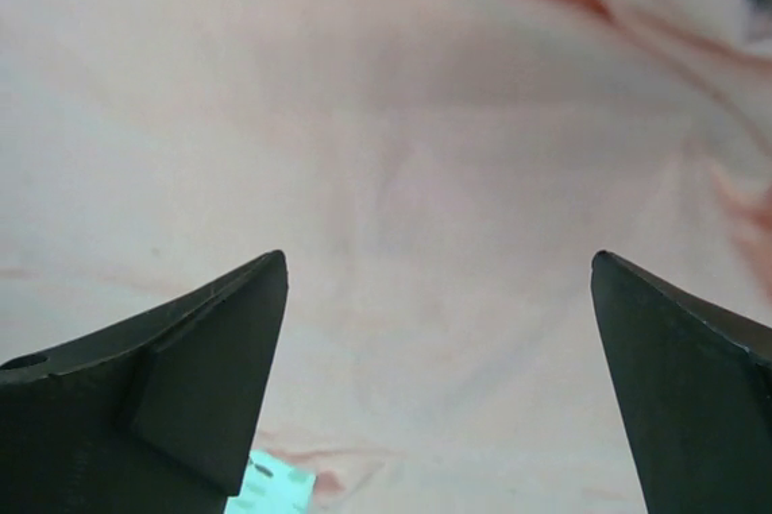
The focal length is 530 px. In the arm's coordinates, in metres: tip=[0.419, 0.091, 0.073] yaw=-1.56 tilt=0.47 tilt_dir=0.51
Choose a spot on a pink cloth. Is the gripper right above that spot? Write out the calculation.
Pink cloth: pixel (439, 82)
Going straight down, the gripper lands at: (477, 174)
Offset right in the image ~ -0.015 m
Offset up in the image ~ 0.035 m
Image right, in the arm's axes = (cos(yaw), sin(yaw)) = (cos(-1.56), sin(-1.56)) = (0.011, -1.000)
Image up, in the arm's axes = (-sin(yaw), cos(yaw)) = (1.000, 0.011)
Move = offset right * image right + offset up * image up = -0.015 * (0.011, -1.000) + 0.035 * (1.000, 0.011) = (0.035, 0.015) m
New position = tip + move = (0.419, 0.091) + (0.035, 0.015) = (0.454, 0.106) m
Distance to move = sqrt(0.035**2 + 0.015**2) = 0.038 m
Lined up (within 0.02 m)? 0.038 >= 0.02, so no
